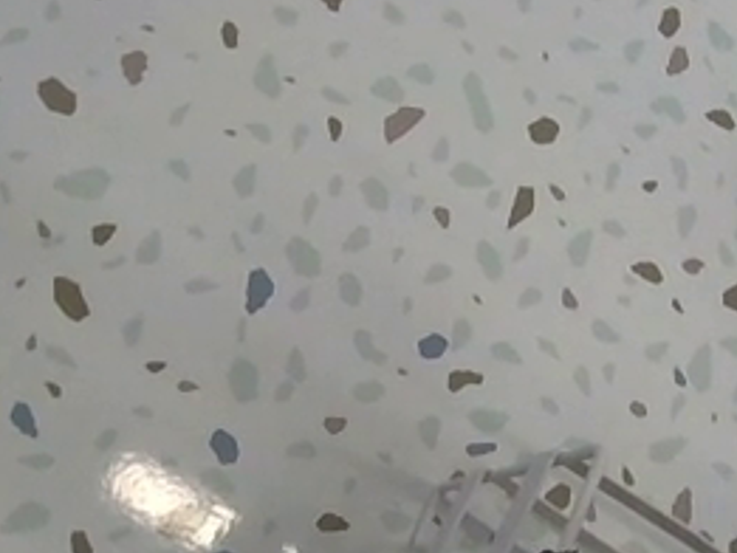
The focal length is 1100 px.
the spot at pixel x=707, y=229 depth: 24.0 inches
depth at the spot at pixel x=264, y=526: 18.6 inches
farther of the spot at pixel x=348, y=201 and the spot at pixel x=125, y=466: the spot at pixel x=348, y=201
lens-to-spot at pixel x=715, y=534 distance: 22.2 inches
